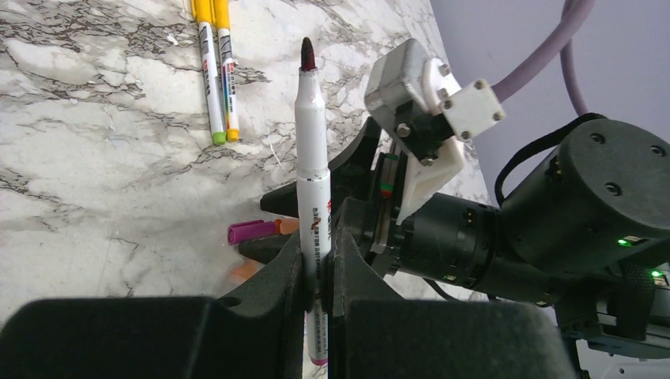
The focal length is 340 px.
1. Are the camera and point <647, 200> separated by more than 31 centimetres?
no
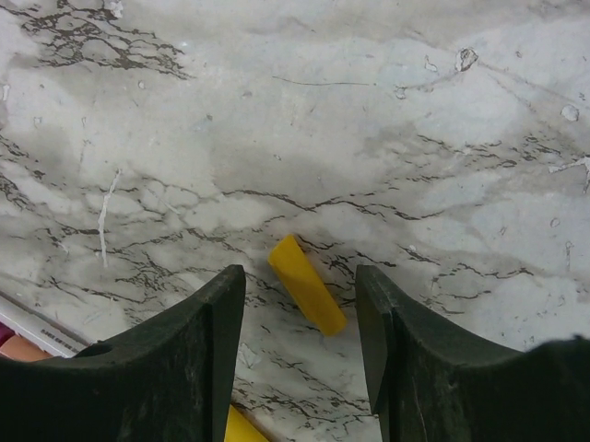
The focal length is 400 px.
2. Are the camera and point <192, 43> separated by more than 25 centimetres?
no
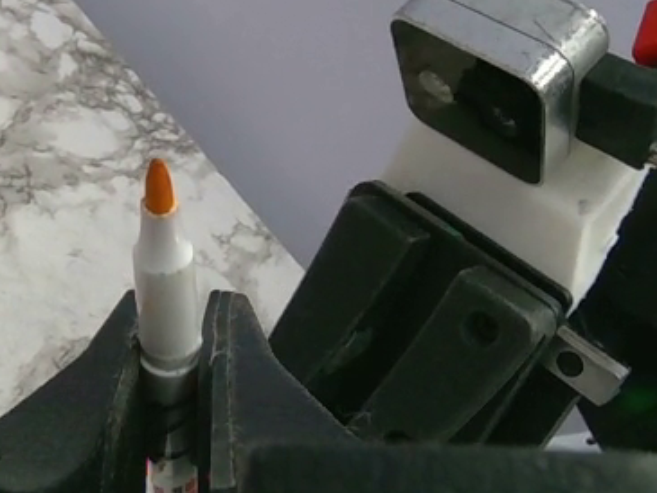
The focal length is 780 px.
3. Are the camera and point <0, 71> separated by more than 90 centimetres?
no
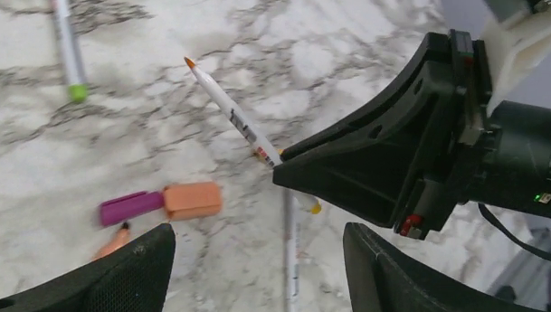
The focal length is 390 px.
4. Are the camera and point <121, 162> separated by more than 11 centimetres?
yes
